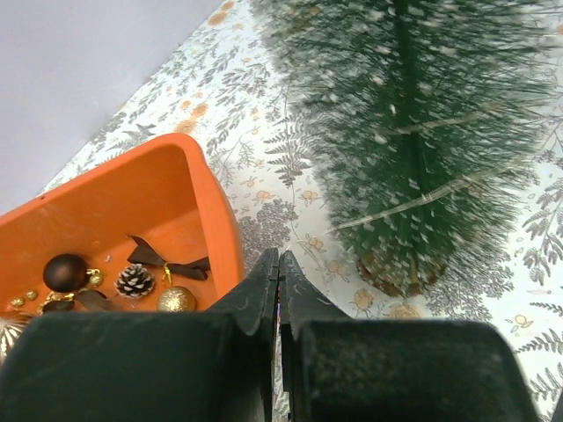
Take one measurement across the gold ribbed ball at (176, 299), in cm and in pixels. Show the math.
Real size ≈ 3.6 cm
Opposite edges: (158, 299), (195, 299)
Size in the image = 195 - 158 = 37 px
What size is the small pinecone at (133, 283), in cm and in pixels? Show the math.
Real size ≈ 3.4 cm
Opposite edges: (123, 294), (146, 271)
Size in the image = √((146 - 123)² + (294 - 271)²) = 33 px
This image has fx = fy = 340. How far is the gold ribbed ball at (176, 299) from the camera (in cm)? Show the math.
Distance from the camera = focal length · real size / size in the image = 340 · 3.6 / 37 = 33.1 cm
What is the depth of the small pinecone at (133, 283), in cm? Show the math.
Distance from the camera = focal length · real size / size in the image = 340 · 3.4 / 33 = 35.0 cm
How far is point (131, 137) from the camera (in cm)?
56.6
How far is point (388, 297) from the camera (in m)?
0.32
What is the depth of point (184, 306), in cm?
34.0
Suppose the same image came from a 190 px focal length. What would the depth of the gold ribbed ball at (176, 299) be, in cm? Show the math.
Distance from the camera = focal length · real size / size in the image = 190 · 3.6 / 37 = 18.5 cm
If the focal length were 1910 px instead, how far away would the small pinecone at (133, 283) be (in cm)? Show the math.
Distance from the camera = focal length · real size / size in the image = 1910 · 3.4 / 33 = 196.8 cm
